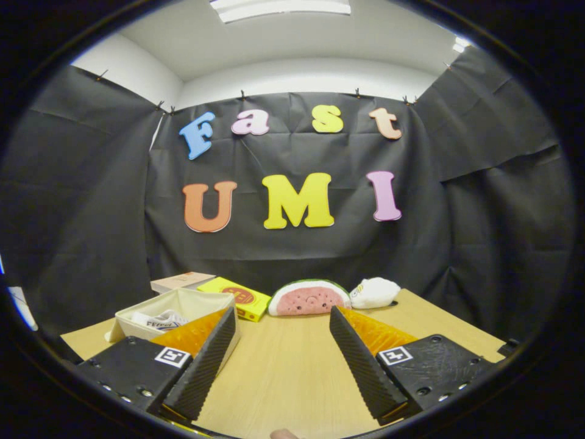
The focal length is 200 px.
In terms of distance from the camera, does the surface at x=287, y=141 exceed the surface at x=326, y=314?
Answer:
Yes.
How much distance separates the camera from the surface at x=434, y=126? Use a full sentence.
Answer:
Measured from the camera, the surface at x=434, y=126 is 86.5 centimetres away.
Where along the depth axis is the surface at x=447, y=231, counting from the camera? Use a full sentence.
Answer:
The scene depth at the surface at x=447, y=231 is 90.7 centimetres.
Is the surface at x=202, y=300 farther from the camera than the surface at x=362, y=130, or is it the other way around? Use a full sentence.
Answer:
Of the two, the surface at x=202, y=300 and the surface at x=362, y=130, the farther is the surface at x=362, y=130.
From this vantage point, how far off is the surface at x=231, y=135? Use a full sentence.
Answer:
The camera sees the surface at x=231, y=135 at a depth of 106.0 centimetres.
